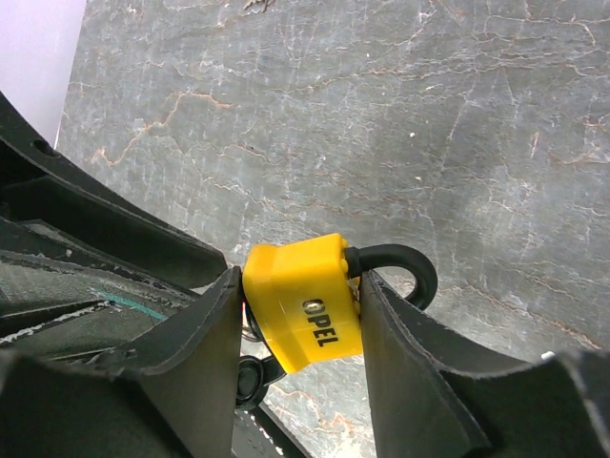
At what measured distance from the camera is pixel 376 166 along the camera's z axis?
0.25m

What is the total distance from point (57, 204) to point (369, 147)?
0.18 metres

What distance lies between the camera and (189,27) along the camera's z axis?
386 millimetres

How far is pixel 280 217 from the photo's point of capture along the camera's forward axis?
11.94 inches

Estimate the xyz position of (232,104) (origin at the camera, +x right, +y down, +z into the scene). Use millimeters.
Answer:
(-61, -103, 343)

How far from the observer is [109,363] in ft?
0.23

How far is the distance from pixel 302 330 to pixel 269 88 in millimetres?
225

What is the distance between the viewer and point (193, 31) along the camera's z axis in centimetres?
38.0

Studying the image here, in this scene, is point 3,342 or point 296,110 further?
point 296,110

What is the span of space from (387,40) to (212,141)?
0.568ft

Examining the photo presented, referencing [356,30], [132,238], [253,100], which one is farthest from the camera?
[253,100]

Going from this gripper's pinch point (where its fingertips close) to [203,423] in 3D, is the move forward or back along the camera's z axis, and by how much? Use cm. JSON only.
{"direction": "back", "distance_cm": 6.4}

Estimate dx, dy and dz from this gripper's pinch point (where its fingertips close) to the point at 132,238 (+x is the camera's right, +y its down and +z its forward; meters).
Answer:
(-0.064, -0.014, 0.004)

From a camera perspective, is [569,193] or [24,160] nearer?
[24,160]

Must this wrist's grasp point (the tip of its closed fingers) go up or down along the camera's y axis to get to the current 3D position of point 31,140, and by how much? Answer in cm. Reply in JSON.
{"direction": "up", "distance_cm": 4.9}

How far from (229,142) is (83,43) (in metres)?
0.34

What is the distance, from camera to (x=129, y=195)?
0.45 m

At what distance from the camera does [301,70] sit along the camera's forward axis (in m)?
0.29

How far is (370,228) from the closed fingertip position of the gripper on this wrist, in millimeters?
115

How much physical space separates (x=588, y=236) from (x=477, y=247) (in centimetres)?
4.9

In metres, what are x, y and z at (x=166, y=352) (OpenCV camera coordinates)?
(-0.026, 0.023, 0.077)

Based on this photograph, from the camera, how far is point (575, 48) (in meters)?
0.19

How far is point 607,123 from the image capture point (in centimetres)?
18.0

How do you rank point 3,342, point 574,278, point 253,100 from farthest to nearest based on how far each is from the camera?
1. point 253,100
2. point 574,278
3. point 3,342

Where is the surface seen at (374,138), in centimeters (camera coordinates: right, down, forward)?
(4.3, -5.6, 25.5)

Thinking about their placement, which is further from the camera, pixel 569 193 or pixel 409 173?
pixel 409 173

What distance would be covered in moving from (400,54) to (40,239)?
21.3cm
